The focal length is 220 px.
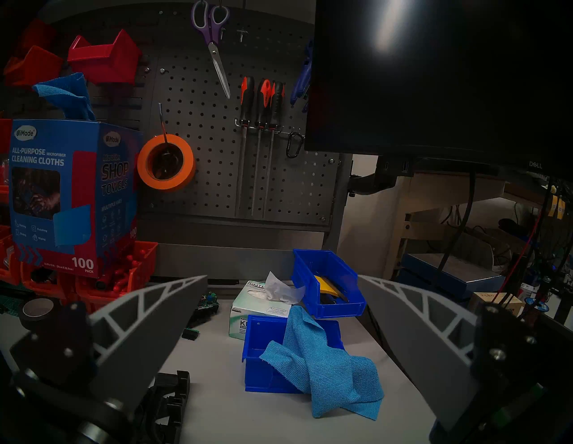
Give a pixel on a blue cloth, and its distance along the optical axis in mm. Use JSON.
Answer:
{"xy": [325, 366], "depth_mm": 290}

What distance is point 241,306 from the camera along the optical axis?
1.395ft

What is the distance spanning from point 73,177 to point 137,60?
12.81 inches

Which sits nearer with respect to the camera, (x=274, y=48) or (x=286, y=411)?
(x=286, y=411)

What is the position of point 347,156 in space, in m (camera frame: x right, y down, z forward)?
(0.167, -0.163, 0.548)

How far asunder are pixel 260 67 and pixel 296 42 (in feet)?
0.367

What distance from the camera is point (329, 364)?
0.963 ft

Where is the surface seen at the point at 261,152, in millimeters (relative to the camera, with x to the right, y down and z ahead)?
(-48, -156, 499)

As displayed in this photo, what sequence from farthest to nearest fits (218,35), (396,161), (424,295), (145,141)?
(145,141), (218,35), (396,161), (424,295)

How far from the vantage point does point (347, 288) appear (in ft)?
1.481

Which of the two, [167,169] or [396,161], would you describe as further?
[167,169]

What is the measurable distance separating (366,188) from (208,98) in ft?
1.335

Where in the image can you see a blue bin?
[264, 340]

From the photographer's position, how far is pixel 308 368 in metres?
0.286

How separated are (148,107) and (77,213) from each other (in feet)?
0.953

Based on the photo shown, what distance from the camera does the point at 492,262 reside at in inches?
22.31

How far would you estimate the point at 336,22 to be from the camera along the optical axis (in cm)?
28.3

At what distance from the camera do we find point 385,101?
9.98 inches

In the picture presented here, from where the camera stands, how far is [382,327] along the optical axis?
0.278ft
